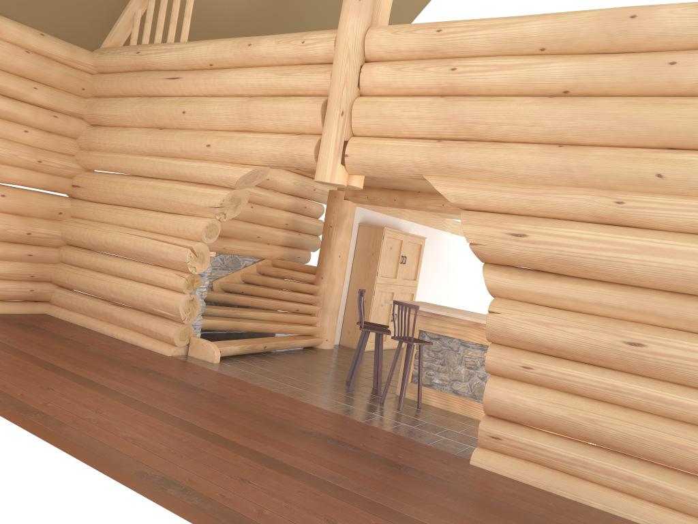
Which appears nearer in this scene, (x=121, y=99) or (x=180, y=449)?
(x=180, y=449)

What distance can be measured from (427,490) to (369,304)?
21.9 feet

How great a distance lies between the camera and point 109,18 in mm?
9736

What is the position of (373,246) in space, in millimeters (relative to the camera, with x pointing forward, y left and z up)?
(11612, -465, 295)

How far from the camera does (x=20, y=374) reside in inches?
250

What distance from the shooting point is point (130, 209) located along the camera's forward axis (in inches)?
368

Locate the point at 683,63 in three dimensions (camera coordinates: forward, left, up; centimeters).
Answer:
(526, -291, 173)

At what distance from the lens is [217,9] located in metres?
10.7

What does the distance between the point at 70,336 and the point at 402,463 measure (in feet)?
18.0

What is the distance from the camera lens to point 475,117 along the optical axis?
244 inches

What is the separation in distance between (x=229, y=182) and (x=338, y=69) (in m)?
2.15

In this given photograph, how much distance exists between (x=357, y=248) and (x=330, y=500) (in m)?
7.61

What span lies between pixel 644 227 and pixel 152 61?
7.31 meters

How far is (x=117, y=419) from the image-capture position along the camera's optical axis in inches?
215

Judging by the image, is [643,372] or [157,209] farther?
[157,209]

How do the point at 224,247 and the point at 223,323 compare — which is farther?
the point at 224,247

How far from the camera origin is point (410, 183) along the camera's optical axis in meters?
9.47

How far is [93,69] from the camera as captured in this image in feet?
32.9

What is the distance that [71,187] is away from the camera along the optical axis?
33.2 ft

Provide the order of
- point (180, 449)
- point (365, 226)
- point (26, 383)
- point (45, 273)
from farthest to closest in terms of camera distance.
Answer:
point (365, 226) > point (45, 273) > point (26, 383) > point (180, 449)

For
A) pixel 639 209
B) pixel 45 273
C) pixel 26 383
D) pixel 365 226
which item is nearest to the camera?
pixel 639 209

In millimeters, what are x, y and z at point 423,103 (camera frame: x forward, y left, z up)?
(6543, -808, 1715)

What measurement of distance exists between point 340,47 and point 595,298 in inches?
158
